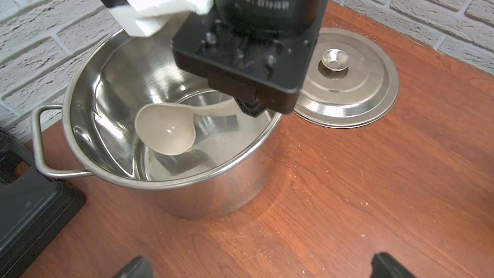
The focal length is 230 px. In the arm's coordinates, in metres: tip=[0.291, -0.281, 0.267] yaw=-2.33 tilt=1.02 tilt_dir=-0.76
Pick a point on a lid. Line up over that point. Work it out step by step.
Lid: at (349, 92)
Spot straight below the gripper: (264, 276)
Error right in the picture ≈ 0.165 m
Error up in the picture ≈ 0.282 m
Picture right, in the arm's axes = (cos(yaw), sin(yaw)) = (cos(-2.33), sin(-2.33)) = (-0.688, -0.725)
Picture up, in the arm's axes = (-sin(yaw), cos(yaw)) = (0.725, -0.688)
Move = error right × picture right + error up × picture up = 0.165 × (-0.688, -0.725) + 0.282 × (0.725, -0.688) = (0.091, -0.314) m
Goal = tip + move = (0.291, -0.281) + (0.091, -0.314) = (0.382, -0.595) m
Distance to move = √(0.091² + (-0.314)²) = 0.327 m
Lined up already (within 0.02 m)? 0.327 ≥ 0.02, so no
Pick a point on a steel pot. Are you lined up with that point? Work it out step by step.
Steel pot: at (200, 183)
Spot straight below the gripper: (264, 276)
Error right in the picture ≈ -0.060 m
Error up in the picture ≈ 0.067 m
Picture right, in the arm's axes = (cos(yaw), sin(yaw)) = (cos(-2.33), sin(-2.33)) = (-0.688, -0.725)
Picture up, in the arm's axes = (-sin(yaw), cos(yaw)) = (0.725, -0.688)
Move = error right × picture right + error up × picture up = -0.060 × (-0.688, -0.725) + 0.067 × (0.725, -0.688) = (0.090, -0.003) m
Goal = tip + move = (0.291, -0.281) + (0.090, -0.003) = (0.381, -0.284) m
Distance to move = √(0.090² + (-0.003)²) = 0.090 m
Lined up (within 0.02 m)? 0.090 ≥ 0.02, so no
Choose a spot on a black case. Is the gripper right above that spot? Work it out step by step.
Black case: at (3, 215)
Spot straight below the gripper: (264, 276)
Error right in the picture ≈ -0.340 m
Error up in the picture ≈ 0.065 m
Picture right, in the arm's axes = (cos(yaw), sin(yaw)) = (cos(-2.33), sin(-2.33)) = (-0.688, -0.725)
Picture up, in the arm's axes = (-sin(yaw), cos(yaw)) = (0.725, -0.688)
Move = error right × picture right + error up × picture up = -0.340 × (-0.688, -0.725) + 0.065 × (0.725, -0.688) = (0.281, 0.202) m
Goal = tip + move = (0.291, -0.281) + (0.281, 0.202) = (0.572, -0.079) m
Distance to move = √(0.281² + 0.202²) = 0.346 m
Lined up (within 0.02 m)? 0.346 ≥ 0.02, so no
